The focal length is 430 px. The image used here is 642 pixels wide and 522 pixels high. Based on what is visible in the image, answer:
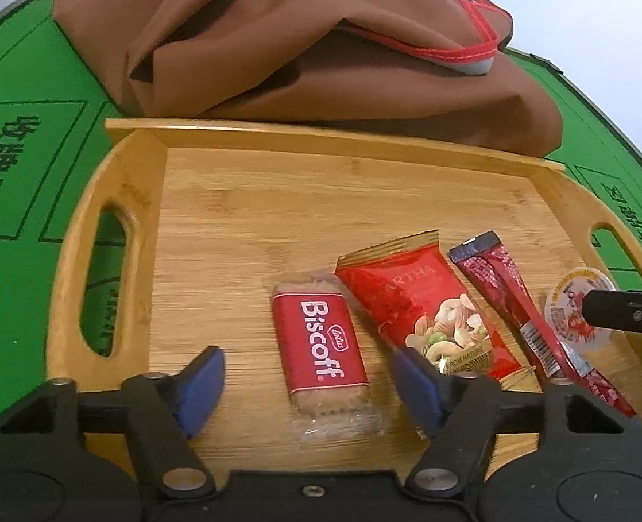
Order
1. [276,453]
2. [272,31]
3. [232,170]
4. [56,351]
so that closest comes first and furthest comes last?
[56,351], [276,453], [272,31], [232,170]

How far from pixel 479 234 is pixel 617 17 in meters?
0.848

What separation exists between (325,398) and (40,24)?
1.804 ft

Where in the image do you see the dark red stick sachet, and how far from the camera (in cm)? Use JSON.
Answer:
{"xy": [517, 309], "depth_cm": 21.5}

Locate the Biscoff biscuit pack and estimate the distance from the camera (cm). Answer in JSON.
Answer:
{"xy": [320, 346], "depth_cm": 18.0}

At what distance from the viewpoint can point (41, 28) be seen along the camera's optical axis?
38.6cm

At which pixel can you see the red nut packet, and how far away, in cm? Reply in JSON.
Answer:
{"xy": [425, 303], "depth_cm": 17.5}

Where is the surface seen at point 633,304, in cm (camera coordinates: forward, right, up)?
(14.6, 13.3, -1.9)

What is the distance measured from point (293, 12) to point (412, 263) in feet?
0.509

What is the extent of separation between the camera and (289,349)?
17.7 centimetres

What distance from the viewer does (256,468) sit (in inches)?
5.87

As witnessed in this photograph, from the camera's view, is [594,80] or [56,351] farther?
[594,80]

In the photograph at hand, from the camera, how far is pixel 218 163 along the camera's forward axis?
25.9cm

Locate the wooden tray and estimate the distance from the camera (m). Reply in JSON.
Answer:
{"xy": [126, 165], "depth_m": 0.212}

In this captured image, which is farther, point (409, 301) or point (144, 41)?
point (144, 41)

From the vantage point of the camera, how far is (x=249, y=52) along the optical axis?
22.7 cm

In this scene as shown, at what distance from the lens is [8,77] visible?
0.306 meters

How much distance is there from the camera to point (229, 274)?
0.678ft

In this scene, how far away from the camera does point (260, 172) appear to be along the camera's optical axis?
10.31 inches

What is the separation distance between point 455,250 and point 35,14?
1.967ft

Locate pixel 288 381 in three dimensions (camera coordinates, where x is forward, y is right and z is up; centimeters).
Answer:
(17.0, -1.3, -4.9)
